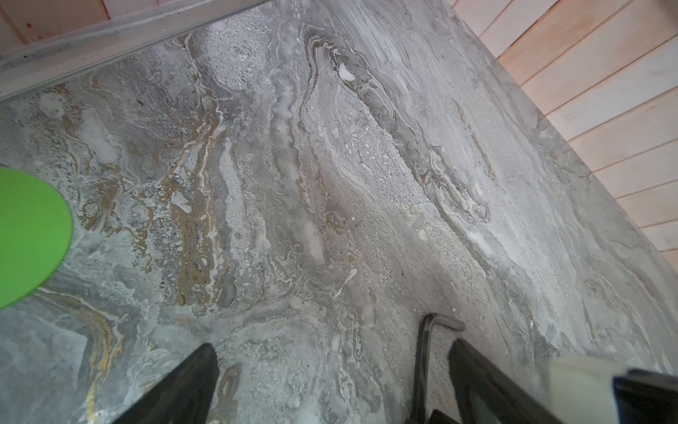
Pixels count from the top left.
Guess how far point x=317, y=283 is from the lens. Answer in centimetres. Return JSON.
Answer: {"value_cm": 18.3}
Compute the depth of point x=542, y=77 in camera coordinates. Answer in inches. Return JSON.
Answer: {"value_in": 16.5}
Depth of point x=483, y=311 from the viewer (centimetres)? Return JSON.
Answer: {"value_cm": 24.0}
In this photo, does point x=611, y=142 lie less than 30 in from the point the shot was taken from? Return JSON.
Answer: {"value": true}
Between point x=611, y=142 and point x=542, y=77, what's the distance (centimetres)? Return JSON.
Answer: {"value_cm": 16.2}
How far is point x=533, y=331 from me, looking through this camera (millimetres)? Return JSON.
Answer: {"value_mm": 258}
